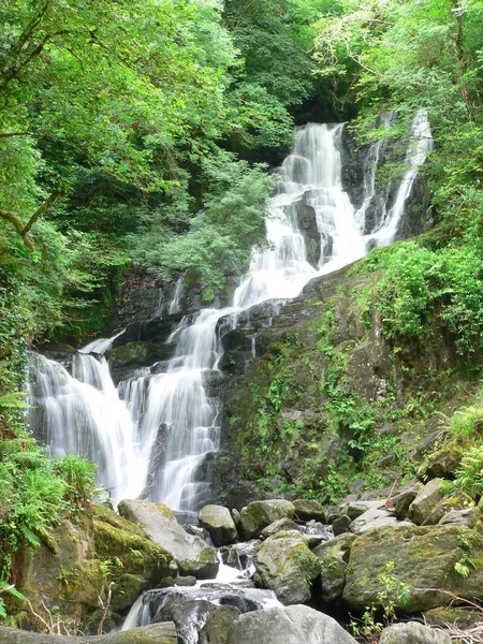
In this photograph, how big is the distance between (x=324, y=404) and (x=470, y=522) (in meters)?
5.63

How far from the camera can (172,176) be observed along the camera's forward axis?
16969 mm

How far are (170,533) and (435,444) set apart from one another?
4.67 m

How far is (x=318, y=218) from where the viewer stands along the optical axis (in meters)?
19.5

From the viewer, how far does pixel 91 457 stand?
12031 mm

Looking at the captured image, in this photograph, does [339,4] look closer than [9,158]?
No

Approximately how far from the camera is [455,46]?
13.5 meters

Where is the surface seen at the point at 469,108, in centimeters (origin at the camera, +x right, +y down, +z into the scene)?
(532, -497, 1302)

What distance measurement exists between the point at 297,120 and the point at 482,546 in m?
23.1

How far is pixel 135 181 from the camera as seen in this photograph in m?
8.80

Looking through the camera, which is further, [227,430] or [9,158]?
[227,430]

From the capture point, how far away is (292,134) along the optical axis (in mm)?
22359

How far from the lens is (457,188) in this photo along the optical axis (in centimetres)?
1249

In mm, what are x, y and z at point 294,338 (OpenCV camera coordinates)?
(1251, 392, 13148)

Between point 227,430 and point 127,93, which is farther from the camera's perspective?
point 227,430

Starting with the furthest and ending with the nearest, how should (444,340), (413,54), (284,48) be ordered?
(284,48), (413,54), (444,340)

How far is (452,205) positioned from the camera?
1305cm

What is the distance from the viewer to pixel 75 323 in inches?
652

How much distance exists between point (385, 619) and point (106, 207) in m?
14.1

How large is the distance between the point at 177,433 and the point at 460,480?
23.2 ft

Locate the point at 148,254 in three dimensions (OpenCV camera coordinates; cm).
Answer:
(-248, -179, 1491)

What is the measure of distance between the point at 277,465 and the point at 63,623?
645cm

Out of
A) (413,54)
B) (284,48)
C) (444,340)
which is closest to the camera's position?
(444,340)
